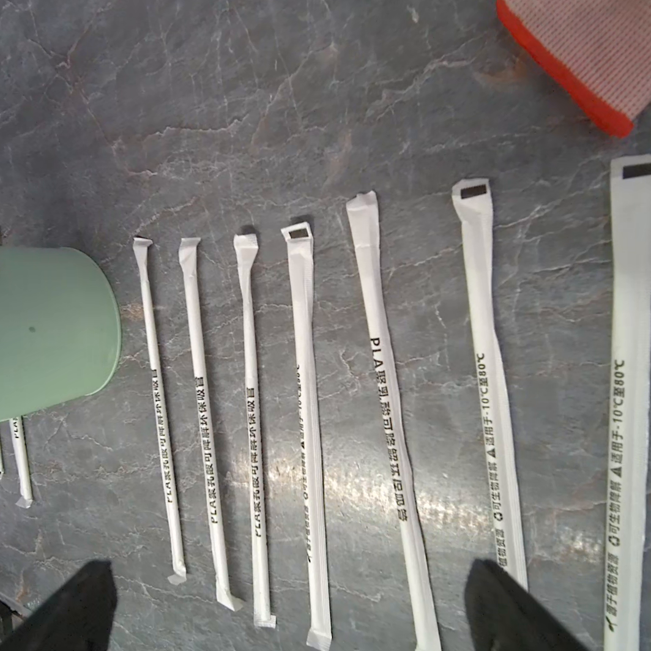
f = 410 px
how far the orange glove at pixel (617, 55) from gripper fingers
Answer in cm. 19.6
